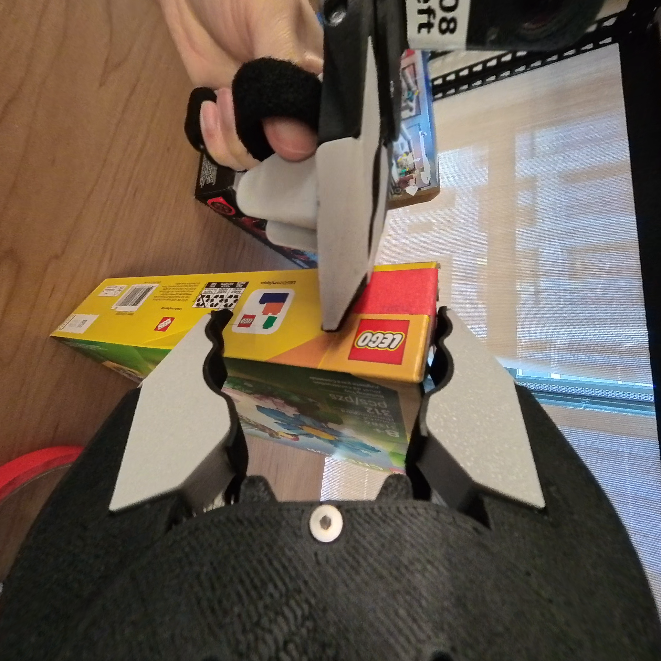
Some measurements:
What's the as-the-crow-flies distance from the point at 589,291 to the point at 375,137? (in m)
0.600m
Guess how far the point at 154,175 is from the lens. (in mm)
269mm
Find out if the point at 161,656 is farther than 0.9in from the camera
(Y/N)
Y
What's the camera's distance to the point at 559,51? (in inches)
24.4in
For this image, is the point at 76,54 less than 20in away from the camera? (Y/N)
Y
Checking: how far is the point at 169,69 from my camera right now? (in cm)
27.9cm
